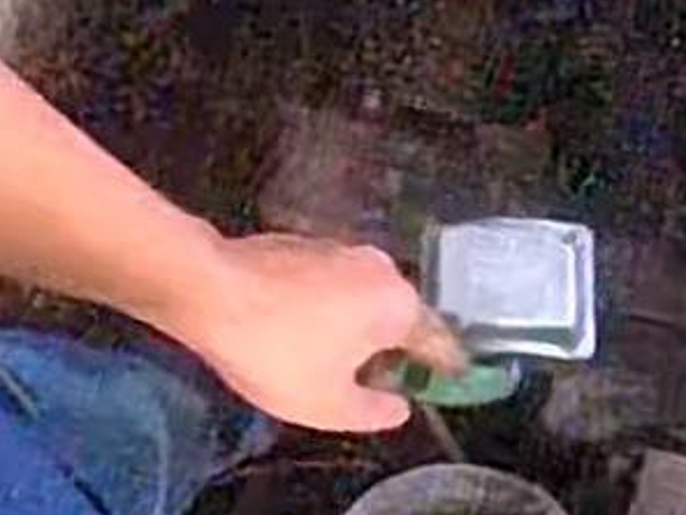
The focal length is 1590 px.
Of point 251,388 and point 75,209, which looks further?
point 251,388

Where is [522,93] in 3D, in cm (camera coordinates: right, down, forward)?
(15.3, -13.9, 135.7)

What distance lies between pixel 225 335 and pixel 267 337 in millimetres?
17

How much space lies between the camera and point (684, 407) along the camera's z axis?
0.798 meters

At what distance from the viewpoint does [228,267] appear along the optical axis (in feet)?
1.892

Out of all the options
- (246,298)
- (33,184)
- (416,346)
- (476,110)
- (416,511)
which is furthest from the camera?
(476,110)

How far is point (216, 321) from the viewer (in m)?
0.577

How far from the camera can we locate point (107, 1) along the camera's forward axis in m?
1.497

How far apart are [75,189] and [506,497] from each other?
28.7cm

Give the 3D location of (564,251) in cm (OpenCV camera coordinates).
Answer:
(10.9, -0.3, 78.5)

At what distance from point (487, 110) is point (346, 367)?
2.535 feet

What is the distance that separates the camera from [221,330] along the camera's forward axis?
583 mm

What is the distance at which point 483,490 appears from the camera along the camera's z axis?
0.732m

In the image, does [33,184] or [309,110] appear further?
[309,110]

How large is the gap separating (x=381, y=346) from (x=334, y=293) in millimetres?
45

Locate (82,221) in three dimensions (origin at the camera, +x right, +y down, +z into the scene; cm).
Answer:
(-8.7, -1.2, 53.3)

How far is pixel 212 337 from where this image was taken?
1.924 ft

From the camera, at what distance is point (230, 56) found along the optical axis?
1.500m

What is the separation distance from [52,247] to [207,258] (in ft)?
0.196

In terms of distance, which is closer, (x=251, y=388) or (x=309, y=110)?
(x=251, y=388)

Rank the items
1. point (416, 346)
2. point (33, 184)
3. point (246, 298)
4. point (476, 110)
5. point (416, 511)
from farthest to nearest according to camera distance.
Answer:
point (476, 110) > point (416, 511) > point (416, 346) > point (246, 298) > point (33, 184)

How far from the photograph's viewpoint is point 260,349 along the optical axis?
1.963 feet

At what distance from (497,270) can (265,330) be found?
0.223m
